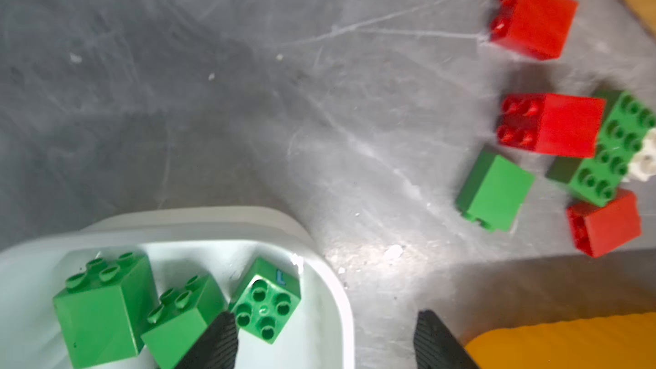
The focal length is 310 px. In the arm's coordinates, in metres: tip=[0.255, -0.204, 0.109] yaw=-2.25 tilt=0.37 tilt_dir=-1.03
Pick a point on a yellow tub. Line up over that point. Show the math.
Yellow tub: pixel (554, 365)
Where the gripper would land: (319, 274)
Gap right in the image ≈ 0.146 m
Gap up in the image ≈ -0.079 m
Image right, in the arm's axes = (cos(yaw), sin(yaw)) = (cos(-2.25), sin(-2.25)) = (-0.628, -0.778)
Image up, in the arm's axes = (-sin(yaw), cos(yaw)) = (0.778, -0.628)
Move = gap right × image right + gap up × image up = 0.146 × (-0.628, -0.778) + (-0.079) × (0.778, -0.628) = (-0.153, -0.064) m
Target = tip + move = (0.255, -0.204) + (-0.153, -0.064) = (0.102, -0.268) m
Distance to move = √((-0.153)² + (-0.064)²) = 0.166 m
Lined up before moving (within 0.02 m)? 0.166 ≥ 0.02, so no
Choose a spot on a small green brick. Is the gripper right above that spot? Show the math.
Small green brick: pixel (265, 301)
Where the gripper would land: (319, 274)
Gap right in the image ≈ -0.025 m
Gap up in the image ≈ -0.034 m
Image right, in the arm's axes = (cos(yaw), sin(yaw)) = (cos(-2.25), sin(-2.25)) = (-0.628, -0.778)
Image up, in the arm's axes = (-sin(yaw), cos(yaw)) = (0.778, -0.628)
Move = gap right × image right + gap up × image up = -0.025 × (-0.628, -0.778) + (-0.034) × (0.778, -0.628) = (-0.011, 0.041) m
Target = tip + move = (0.255, -0.204) + (-0.011, 0.041) = (0.244, -0.163) m
Distance to move = √((-0.011)² + 0.041²) = 0.042 m
Lined up (within 0.02 m)? 0.042 ≥ 0.02, so no
